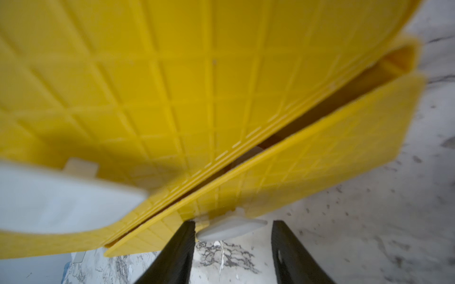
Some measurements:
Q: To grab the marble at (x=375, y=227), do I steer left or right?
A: right
